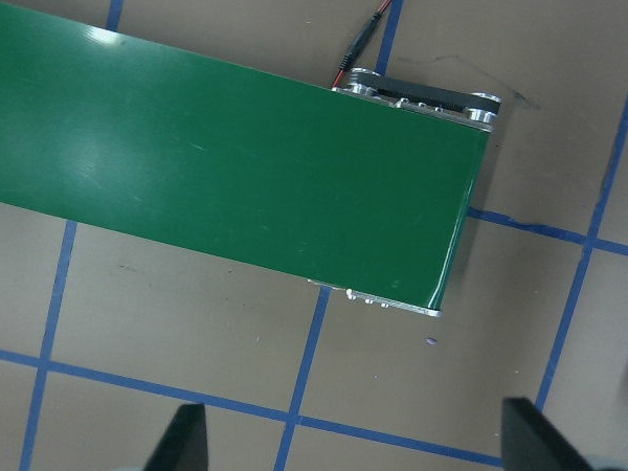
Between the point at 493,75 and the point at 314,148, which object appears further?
the point at 493,75

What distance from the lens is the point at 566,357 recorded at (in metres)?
0.479

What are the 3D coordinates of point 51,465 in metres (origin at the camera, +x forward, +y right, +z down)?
(0.476, -0.257, 0.225)

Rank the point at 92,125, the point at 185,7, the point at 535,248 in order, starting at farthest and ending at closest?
1. the point at 535,248
2. the point at 185,7
3. the point at 92,125

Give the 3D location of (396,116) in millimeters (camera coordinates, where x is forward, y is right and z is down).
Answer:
(375, 64, -92)

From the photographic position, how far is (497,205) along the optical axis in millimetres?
458

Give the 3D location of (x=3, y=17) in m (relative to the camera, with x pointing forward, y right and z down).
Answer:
(0.359, -0.232, -0.163)

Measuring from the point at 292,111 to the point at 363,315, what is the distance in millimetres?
207

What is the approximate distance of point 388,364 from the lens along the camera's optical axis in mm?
474

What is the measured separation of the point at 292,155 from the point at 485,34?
0.721 ft

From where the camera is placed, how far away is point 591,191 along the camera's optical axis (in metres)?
0.459

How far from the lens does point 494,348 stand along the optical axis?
1.559 ft

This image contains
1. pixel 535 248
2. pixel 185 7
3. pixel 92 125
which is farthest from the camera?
pixel 535 248

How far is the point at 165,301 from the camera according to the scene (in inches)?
18.07

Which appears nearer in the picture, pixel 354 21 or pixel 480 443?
pixel 354 21

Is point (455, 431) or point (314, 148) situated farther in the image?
point (455, 431)

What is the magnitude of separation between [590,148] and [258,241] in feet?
1.069

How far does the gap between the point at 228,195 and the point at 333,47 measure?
0.171 m

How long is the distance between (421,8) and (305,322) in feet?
1.013

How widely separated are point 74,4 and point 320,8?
217 mm

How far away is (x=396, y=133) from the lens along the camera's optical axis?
37.7cm

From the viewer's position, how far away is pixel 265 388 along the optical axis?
1.551ft

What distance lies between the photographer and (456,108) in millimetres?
384
